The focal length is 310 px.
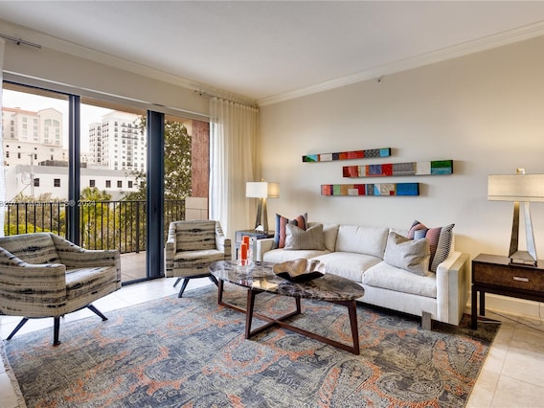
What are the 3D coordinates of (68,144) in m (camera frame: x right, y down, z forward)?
(-2.26, -0.67, 3.51)

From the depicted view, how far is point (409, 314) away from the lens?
9.55 feet

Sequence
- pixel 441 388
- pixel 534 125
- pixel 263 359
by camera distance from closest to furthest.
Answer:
1. pixel 441 388
2. pixel 263 359
3. pixel 534 125

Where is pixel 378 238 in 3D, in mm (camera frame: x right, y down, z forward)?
(1229, 401, 3522)

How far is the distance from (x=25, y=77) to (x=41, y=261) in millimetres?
1809

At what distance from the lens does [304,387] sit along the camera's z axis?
184 centimetres

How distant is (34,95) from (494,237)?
4.97 m

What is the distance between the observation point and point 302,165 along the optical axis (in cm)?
467

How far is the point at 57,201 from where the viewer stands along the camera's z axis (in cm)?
344

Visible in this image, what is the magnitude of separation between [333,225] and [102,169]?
2.96 metres

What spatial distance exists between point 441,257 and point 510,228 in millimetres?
855

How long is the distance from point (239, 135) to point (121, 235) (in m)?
2.25

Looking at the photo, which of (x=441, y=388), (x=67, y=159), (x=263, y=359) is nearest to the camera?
(x=441, y=388)

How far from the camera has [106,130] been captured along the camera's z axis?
390cm

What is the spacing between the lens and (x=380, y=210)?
3839 mm

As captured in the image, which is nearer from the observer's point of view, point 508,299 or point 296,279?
point 296,279

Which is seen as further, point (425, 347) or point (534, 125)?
point (534, 125)

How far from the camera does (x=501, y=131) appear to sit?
9.88 ft

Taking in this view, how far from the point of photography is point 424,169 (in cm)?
345

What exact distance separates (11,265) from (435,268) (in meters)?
3.45

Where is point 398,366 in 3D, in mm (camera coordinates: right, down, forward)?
(848, 1082, 2041)

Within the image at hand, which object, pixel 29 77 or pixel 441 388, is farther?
pixel 29 77

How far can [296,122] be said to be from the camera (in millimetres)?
4738
